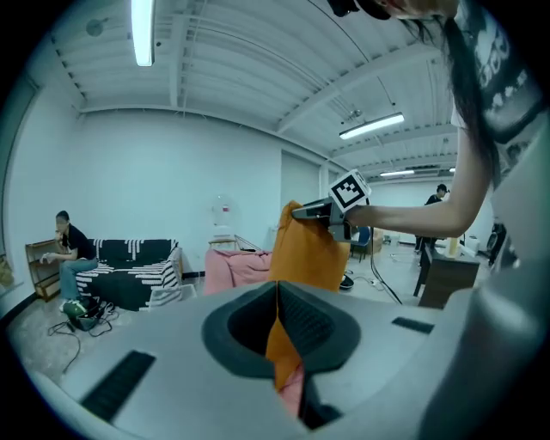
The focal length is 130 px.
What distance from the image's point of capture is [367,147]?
2417 mm

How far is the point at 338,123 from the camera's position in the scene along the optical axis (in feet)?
6.618

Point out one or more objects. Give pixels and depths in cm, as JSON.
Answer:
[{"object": "lifted pillow", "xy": [308, 250], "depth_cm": 31.4}]

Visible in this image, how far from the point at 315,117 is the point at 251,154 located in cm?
139.0

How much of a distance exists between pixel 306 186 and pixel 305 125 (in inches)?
56.57

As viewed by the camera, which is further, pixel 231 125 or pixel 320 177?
pixel 320 177

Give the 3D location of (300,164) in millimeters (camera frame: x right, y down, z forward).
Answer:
(650, -1357, 3047)

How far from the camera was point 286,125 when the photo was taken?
6.639ft

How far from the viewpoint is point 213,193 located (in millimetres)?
1913

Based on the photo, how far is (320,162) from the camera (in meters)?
3.360

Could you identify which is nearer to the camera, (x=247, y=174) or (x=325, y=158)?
(x=247, y=174)

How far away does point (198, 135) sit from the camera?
5.598 ft

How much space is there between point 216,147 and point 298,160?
193.5cm

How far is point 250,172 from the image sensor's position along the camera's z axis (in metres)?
2.244

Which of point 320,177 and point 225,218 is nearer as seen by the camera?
point 225,218

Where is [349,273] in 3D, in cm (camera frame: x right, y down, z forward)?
(135.2, 99.0, 203.9)

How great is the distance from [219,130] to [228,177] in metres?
0.876

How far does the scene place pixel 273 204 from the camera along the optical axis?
2554 mm
